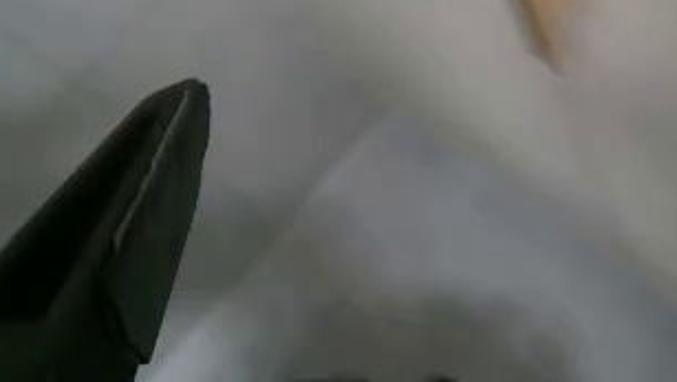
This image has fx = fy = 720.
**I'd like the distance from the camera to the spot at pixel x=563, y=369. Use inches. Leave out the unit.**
30.9

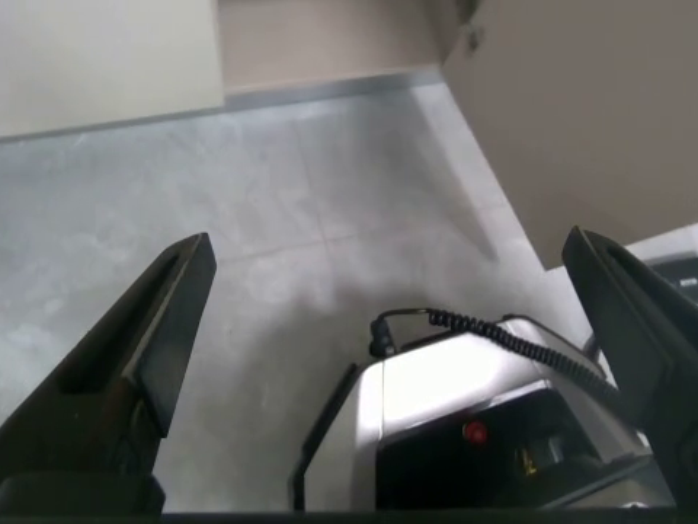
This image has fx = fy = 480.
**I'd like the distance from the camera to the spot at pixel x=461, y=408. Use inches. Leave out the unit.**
22.3

